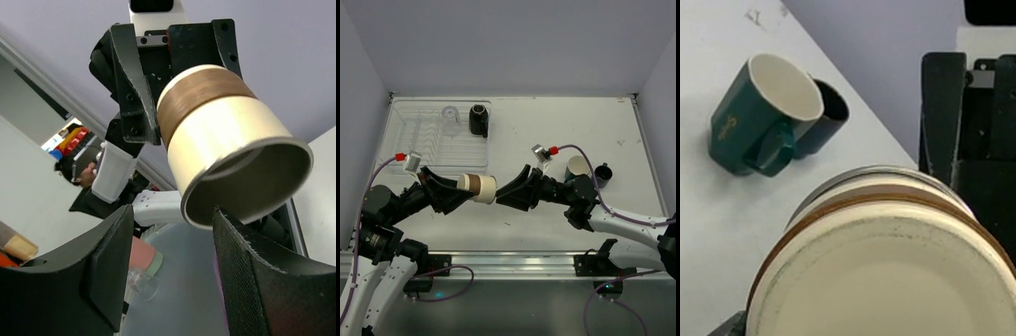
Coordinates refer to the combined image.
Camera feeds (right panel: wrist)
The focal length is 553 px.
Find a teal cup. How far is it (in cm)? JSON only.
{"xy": [761, 112], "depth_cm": 50.7}
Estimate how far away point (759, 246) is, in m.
0.552
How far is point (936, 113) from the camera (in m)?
0.264
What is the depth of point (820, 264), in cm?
11.8
